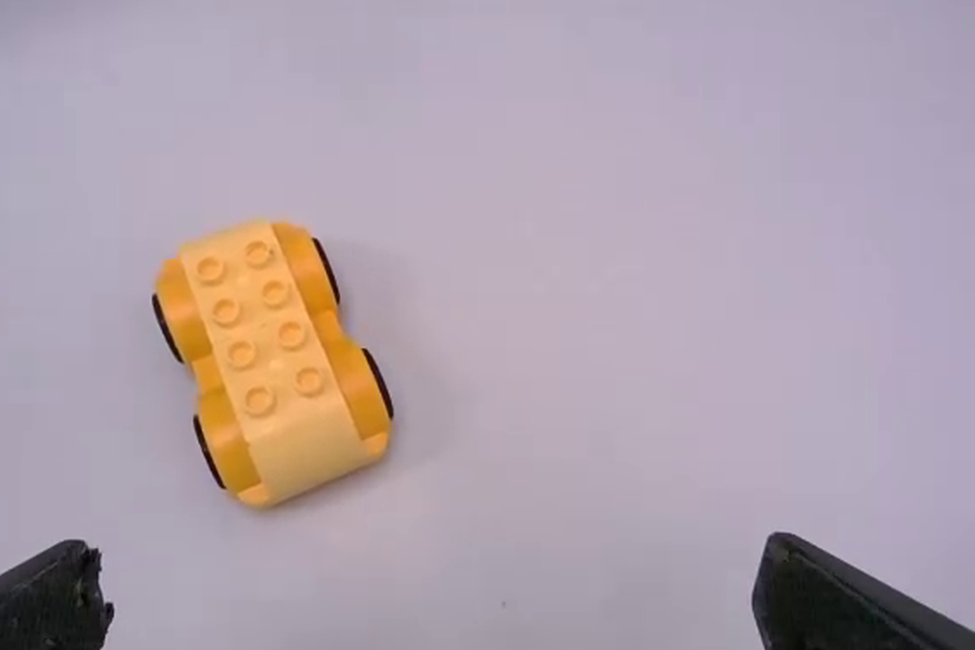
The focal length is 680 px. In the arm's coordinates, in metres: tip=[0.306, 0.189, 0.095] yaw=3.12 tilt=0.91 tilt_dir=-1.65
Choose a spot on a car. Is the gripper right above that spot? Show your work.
Car: pixel (271, 359)
Where the gripper would land: (402, 621)
Offset right in the picture ≈ -0.042 m
Offset up in the picture ≈ 0.071 m
Picture right, in the arm's axes = (cos(yaw), sin(yaw)) = (cos(3.12), sin(3.12)) = (-1.000, 0.022)
Picture up, in the arm's axes = (-sin(yaw), cos(yaw)) = (-0.022, -1.000)
Move = offset right · picture right + offset up · picture up = -0.042 · (-1.000, 0.022) + 0.071 · (-0.022, -1.000) = (0.040, -0.072) m
Goal = tip + move = (0.306, 0.189) + (0.040, -0.072) = (0.346, 0.117) m
Distance to move = √(0.040² + (-0.072)²) = 0.082 m
Lined up (within 0.02 m)? 0.082 ≥ 0.02, so no
